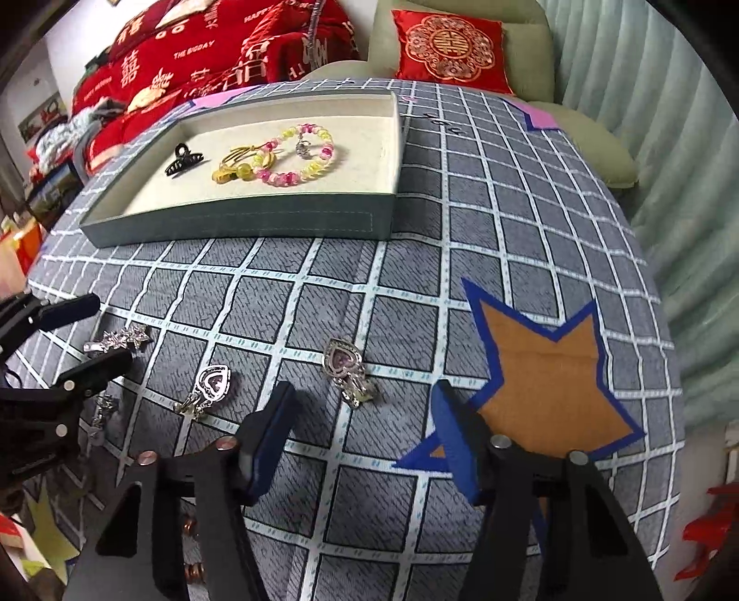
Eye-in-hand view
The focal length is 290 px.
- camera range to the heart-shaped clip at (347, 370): 0.129 meters
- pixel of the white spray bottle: Not visible
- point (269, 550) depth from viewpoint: 0.089 meters
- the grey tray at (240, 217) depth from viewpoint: 0.156 meters
